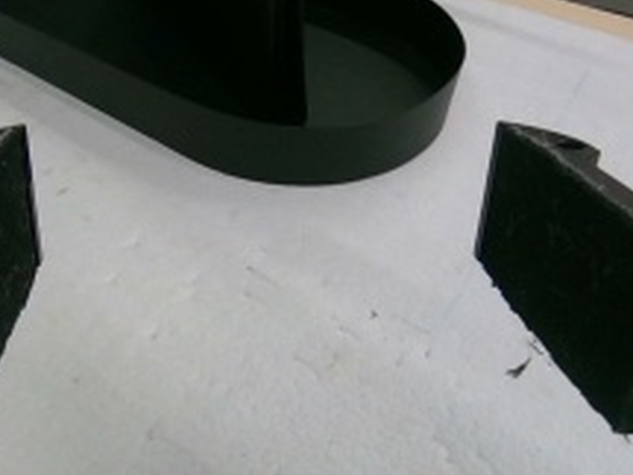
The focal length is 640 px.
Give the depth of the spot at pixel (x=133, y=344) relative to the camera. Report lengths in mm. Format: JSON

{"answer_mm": 199}

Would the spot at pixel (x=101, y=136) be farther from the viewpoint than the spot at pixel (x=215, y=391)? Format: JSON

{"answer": true}

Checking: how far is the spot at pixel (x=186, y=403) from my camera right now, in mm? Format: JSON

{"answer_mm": 188}

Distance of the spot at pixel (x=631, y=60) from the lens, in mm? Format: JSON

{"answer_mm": 364}

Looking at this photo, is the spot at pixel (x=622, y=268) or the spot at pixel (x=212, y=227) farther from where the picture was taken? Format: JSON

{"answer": "spot at pixel (x=212, y=227)"}

